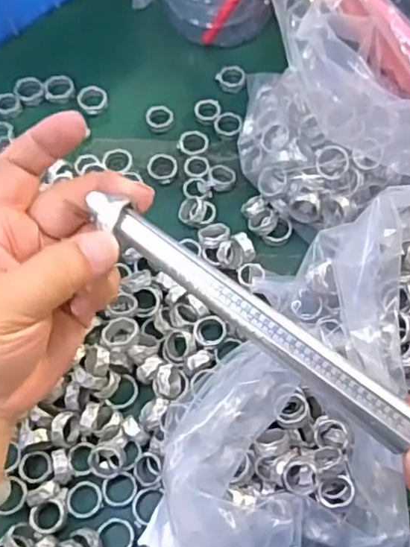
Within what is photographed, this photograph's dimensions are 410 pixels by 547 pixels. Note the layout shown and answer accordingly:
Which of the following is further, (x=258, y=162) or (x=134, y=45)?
(x=134, y=45)

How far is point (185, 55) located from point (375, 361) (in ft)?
1.13

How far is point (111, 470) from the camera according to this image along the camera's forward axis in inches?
14.08

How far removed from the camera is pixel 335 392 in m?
0.26

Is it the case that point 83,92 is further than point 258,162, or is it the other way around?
point 83,92

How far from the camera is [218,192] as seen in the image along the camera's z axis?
0.46m

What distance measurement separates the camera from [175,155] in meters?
0.48

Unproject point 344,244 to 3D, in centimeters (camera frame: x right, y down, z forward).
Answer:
(7.7, -1.5, 31.5)

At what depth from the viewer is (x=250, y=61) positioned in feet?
1.76

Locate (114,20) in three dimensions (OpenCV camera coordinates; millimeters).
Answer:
(-77, -223, 556)

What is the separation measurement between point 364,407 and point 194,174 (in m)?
0.26

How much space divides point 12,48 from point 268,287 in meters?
0.32

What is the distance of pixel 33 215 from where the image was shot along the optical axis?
0.28 meters

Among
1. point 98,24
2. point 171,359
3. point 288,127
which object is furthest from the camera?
point 98,24

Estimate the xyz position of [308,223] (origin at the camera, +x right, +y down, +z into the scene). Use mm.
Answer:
(78, -36, 432)

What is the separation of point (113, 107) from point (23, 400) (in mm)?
302

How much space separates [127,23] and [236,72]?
0.12 m

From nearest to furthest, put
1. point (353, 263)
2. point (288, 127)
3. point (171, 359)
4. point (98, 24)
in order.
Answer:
point (353, 263)
point (171, 359)
point (288, 127)
point (98, 24)

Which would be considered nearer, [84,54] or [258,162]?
[258,162]

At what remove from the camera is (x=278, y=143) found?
43.1 centimetres

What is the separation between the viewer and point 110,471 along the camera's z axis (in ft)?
1.17

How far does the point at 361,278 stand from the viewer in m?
0.31

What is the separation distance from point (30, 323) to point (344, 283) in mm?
160
